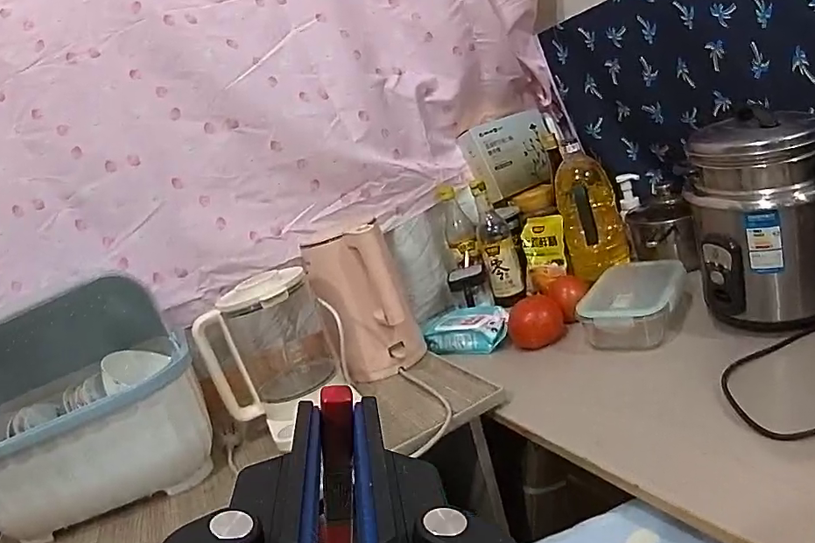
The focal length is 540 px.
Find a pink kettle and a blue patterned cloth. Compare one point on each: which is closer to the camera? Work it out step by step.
Pink kettle: at (352, 271), depth ≈ 81.6 cm
Blue patterned cloth: at (770, 17), depth ≈ 56.0 cm
Comparison: 56.0 < 81.6
Closer: blue patterned cloth
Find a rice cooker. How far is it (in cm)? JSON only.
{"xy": [765, 172], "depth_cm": 49.0}
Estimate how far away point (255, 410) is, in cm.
78.4
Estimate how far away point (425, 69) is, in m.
1.054
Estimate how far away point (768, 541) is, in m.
0.303
